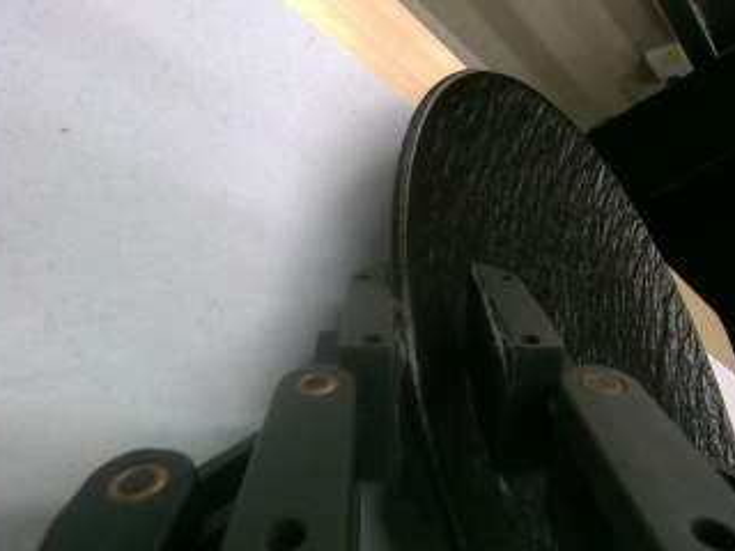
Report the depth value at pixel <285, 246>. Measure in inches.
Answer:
The depth is 4.0 in.
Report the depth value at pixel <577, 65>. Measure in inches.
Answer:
The depth is 56.5 in.
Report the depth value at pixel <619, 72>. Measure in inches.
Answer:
The depth is 57.4 in.
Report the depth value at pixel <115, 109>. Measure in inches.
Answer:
The depth is 3.4 in.
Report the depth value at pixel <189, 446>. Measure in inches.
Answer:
The depth is 2.9 in.
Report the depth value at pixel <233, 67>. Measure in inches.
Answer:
The depth is 4.3 in.
